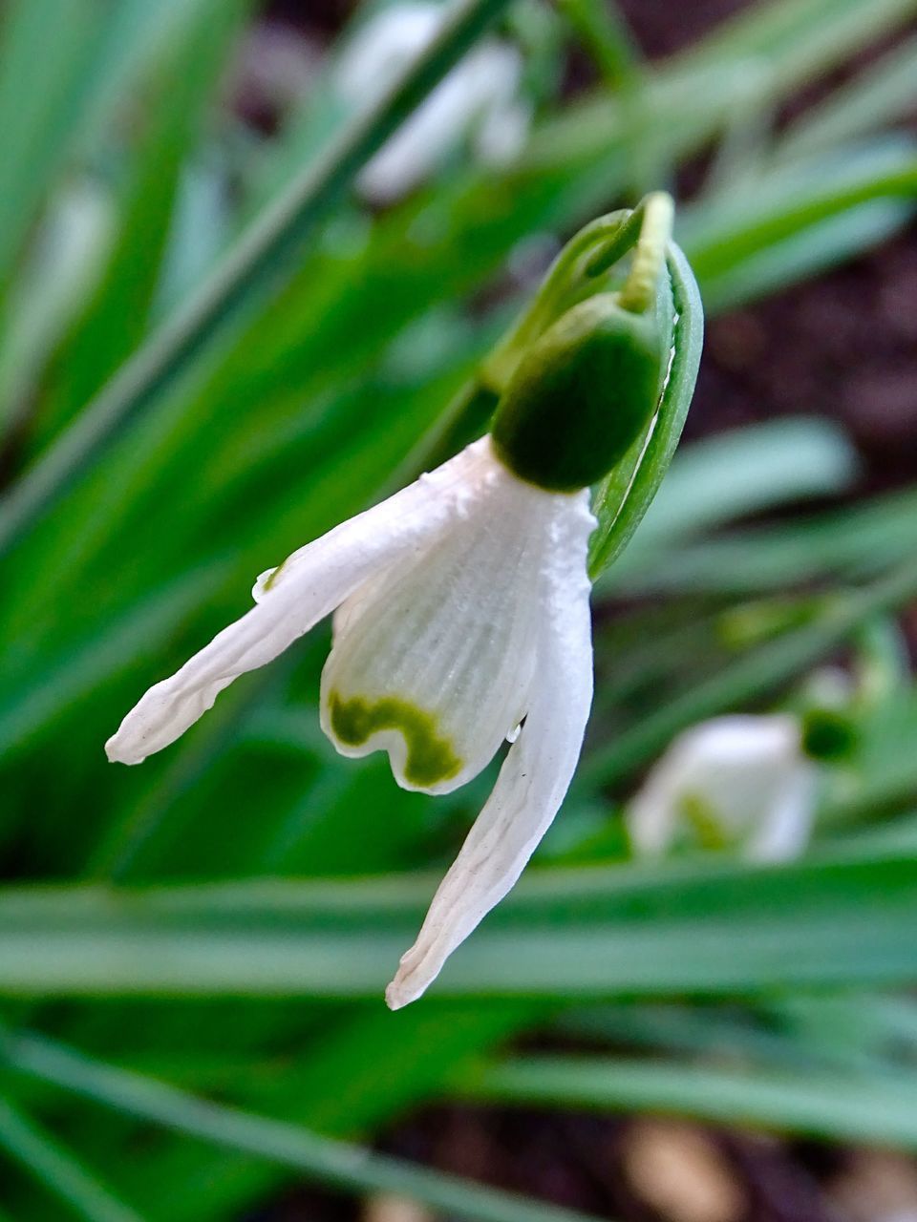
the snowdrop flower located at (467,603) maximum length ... 2.5 cm
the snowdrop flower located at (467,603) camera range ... 5.3 cm
